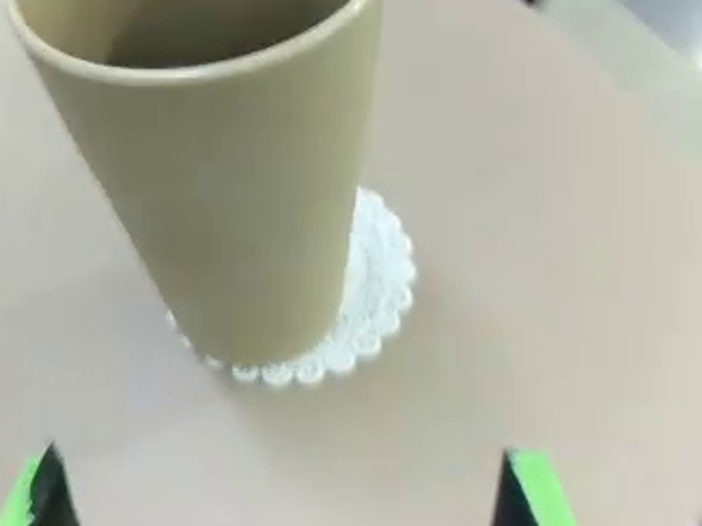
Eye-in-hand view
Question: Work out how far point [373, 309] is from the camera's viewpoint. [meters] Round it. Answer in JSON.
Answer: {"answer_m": 0.29}

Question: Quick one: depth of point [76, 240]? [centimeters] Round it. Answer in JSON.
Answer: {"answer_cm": 31}

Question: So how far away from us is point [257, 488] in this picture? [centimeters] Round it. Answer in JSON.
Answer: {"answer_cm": 26}

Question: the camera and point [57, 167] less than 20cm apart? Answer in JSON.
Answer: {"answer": false}

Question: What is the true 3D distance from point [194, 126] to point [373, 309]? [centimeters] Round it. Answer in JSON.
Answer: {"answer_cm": 15}

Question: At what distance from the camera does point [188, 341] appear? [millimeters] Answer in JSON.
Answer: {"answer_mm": 276}

